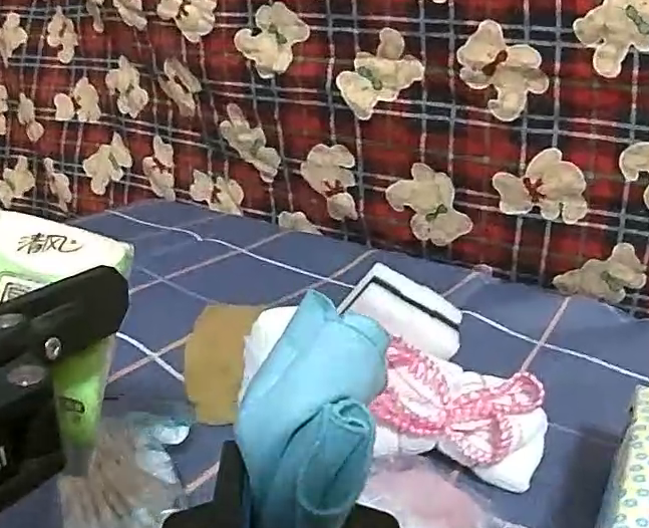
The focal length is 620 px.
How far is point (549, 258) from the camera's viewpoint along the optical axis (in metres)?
0.477

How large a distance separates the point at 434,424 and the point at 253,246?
12.64 inches

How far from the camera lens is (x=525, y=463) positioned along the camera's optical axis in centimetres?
25.2

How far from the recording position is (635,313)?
1.496 ft

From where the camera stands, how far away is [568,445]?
29.5cm

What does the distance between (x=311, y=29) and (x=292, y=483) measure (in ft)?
1.579

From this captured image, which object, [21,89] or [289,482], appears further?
[21,89]

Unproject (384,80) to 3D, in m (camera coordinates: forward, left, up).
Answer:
(0.493, -0.051, 0.151)

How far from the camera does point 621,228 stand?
1.430ft

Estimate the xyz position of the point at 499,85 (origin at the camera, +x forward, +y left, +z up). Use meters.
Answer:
(0.448, -0.135, 0.137)

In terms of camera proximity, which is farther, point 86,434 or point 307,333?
point 86,434

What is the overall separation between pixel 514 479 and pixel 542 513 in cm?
2.1

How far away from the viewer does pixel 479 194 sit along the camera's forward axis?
0.486m

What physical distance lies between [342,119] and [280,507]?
1.513 feet

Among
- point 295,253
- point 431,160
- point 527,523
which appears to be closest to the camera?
point 527,523

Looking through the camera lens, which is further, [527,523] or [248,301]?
[248,301]

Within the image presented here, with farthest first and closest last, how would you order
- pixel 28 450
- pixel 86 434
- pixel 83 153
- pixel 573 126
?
pixel 83 153 → pixel 573 126 → pixel 86 434 → pixel 28 450

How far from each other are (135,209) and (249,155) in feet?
0.455

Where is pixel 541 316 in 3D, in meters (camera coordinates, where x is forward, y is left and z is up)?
(0.441, -0.163, -0.038)

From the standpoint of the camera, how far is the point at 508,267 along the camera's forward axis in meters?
0.500

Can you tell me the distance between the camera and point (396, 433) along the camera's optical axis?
10.36 inches

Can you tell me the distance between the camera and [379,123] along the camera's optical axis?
505 millimetres

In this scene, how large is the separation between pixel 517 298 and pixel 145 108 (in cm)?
45.8
